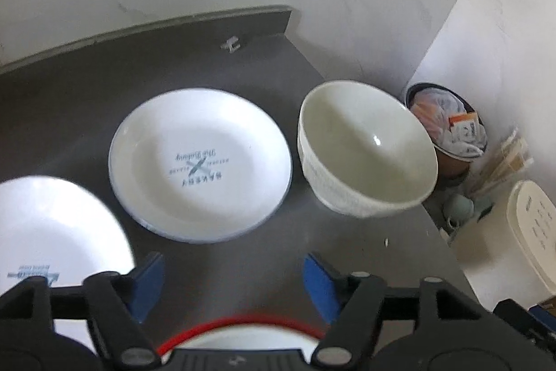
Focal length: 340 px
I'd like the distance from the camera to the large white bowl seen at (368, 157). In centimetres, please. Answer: 37.4 cm
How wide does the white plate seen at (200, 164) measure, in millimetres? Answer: 172 mm
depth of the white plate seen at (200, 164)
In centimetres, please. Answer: 34.0 cm
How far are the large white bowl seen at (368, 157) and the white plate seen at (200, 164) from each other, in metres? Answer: 0.195 m
